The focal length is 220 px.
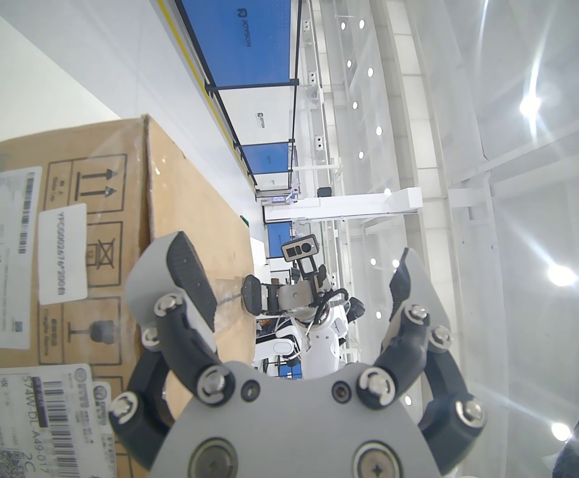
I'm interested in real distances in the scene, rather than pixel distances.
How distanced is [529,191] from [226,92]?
4666mm

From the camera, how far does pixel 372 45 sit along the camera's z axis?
564.1cm

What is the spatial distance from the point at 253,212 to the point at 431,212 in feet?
13.632

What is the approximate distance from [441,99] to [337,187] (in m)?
3.558

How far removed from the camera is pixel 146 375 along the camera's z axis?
0.231ft

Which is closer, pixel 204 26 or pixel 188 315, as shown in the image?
pixel 188 315

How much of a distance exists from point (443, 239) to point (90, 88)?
18.803 feet

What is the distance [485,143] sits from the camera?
3669 mm

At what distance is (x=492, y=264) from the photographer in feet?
12.295

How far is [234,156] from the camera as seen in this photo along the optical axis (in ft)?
12.888

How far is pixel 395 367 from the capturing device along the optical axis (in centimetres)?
6.5

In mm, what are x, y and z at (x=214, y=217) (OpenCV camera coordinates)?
(-81, -22, 216)

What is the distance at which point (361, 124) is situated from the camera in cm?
670.8

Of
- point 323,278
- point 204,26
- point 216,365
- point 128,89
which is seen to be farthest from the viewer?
point 204,26

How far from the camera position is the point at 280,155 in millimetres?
4312

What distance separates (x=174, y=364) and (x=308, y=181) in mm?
7109

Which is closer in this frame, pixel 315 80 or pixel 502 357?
pixel 502 357

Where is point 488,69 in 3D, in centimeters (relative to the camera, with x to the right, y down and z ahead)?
(334.3, -296.2, 335.3)

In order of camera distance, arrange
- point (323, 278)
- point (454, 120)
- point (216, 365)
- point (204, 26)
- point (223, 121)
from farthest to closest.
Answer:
point (454, 120), point (223, 121), point (204, 26), point (323, 278), point (216, 365)

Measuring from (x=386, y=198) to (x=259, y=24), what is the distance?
464.5 cm

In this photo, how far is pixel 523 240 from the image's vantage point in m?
3.234

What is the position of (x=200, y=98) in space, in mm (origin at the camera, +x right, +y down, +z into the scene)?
(-1072, -1569, 2347)
